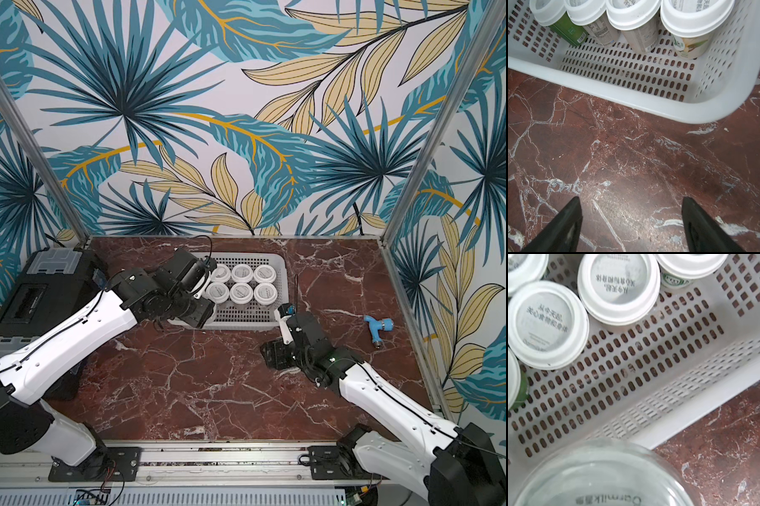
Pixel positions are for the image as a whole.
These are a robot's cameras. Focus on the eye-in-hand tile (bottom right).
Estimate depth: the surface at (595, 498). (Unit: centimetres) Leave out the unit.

8.7

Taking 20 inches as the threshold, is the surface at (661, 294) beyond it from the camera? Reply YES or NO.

NO

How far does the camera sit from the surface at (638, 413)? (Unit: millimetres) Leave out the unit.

268

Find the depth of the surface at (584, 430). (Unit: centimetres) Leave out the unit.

30.2

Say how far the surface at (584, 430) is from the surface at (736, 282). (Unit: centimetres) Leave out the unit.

21.0

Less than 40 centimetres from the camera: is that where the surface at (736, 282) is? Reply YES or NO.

YES

